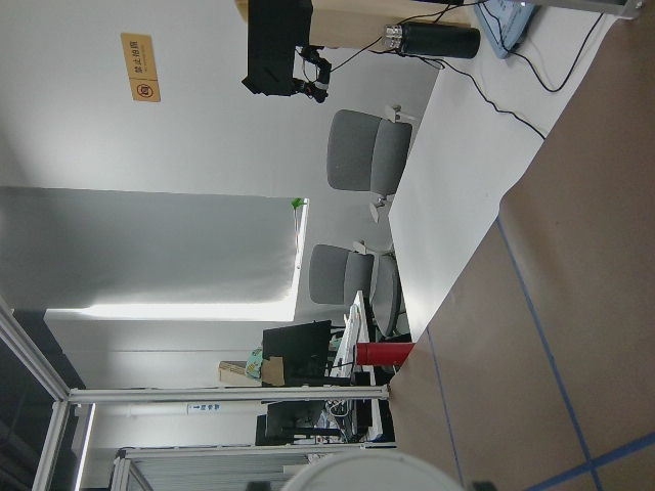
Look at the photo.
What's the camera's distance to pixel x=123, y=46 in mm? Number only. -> 2489
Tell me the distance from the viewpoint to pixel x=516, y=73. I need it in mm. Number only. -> 962
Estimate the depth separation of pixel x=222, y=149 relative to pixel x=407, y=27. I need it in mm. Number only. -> 1960
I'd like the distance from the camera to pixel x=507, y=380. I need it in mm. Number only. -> 775
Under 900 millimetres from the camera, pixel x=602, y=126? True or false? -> True.
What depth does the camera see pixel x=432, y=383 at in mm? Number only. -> 1090
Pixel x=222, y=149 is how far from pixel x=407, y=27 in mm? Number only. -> 2148
